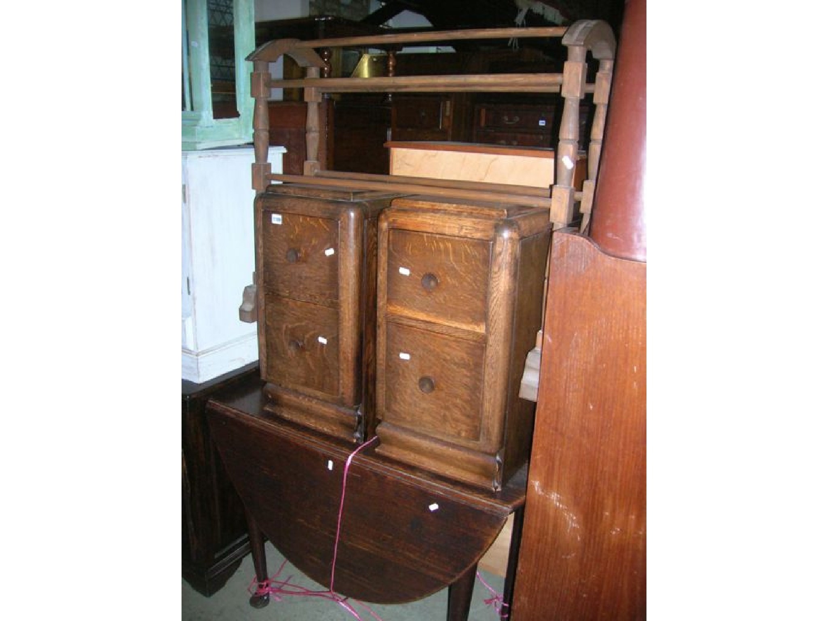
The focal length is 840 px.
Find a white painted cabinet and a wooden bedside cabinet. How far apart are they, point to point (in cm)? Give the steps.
White painted cabinet: at (218, 258), depth ≈ 218.3 cm
Wooden bedside cabinet: at (459, 335), depth ≈ 167.8 cm
Gap across the image ≈ 62.4 cm
Depth gap = 218.3 − 167.8 = 50.5 cm
Straight-line distance = √(gap across the image² + depth gap²) = √(62.4² + 50.5²) = 80.3 cm
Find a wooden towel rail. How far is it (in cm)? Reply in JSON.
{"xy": [490, 82], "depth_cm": 174.0}
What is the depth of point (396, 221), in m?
1.695
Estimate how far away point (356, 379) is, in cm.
185.7
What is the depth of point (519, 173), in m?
1.944
